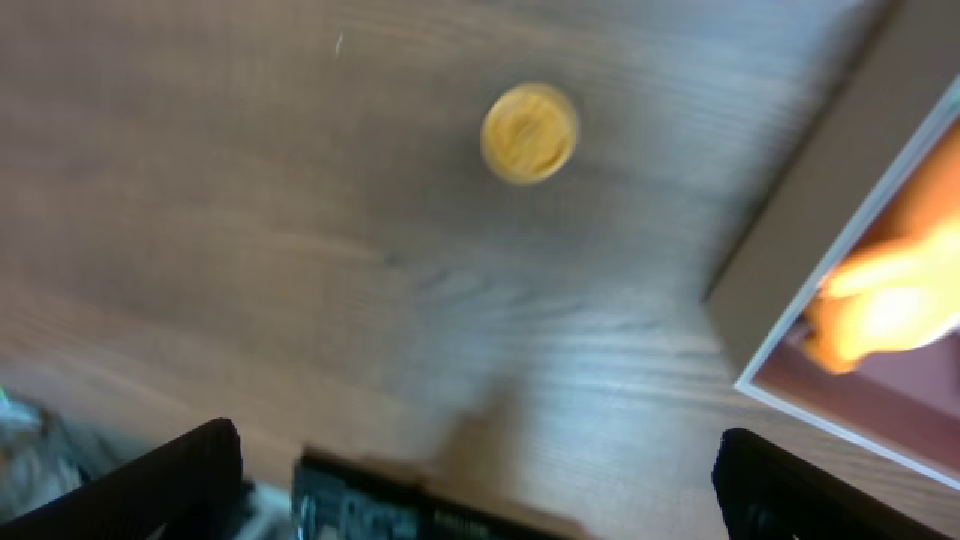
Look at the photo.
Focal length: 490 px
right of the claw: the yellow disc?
yes
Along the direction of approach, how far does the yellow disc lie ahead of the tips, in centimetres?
20.8
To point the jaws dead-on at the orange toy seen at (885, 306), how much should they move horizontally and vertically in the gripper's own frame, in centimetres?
right 18.3 / down 3.8
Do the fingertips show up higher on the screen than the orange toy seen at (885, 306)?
no
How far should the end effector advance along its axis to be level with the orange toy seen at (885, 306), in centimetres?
11.8
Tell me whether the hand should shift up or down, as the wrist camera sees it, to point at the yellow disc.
up
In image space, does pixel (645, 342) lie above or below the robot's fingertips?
above
